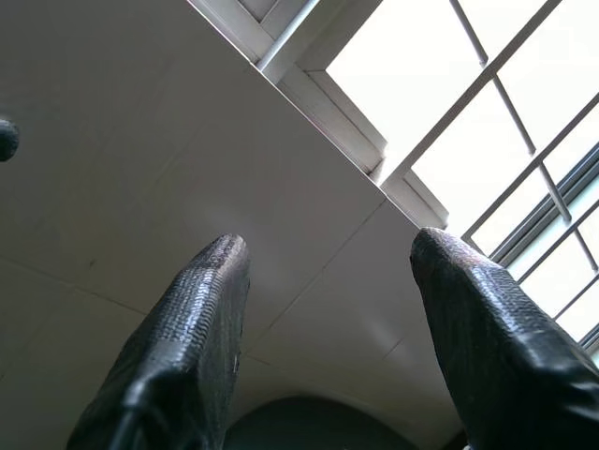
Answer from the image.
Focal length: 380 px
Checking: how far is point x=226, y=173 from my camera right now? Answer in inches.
13.3
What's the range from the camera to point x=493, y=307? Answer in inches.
2.5
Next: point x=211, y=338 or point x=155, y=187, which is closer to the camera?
point x=211, y=338
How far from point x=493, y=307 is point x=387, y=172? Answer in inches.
16.7
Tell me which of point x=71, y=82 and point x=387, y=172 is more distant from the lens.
point x=387, y=172
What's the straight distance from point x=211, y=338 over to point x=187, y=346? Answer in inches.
0.2
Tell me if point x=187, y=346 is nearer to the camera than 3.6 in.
yes
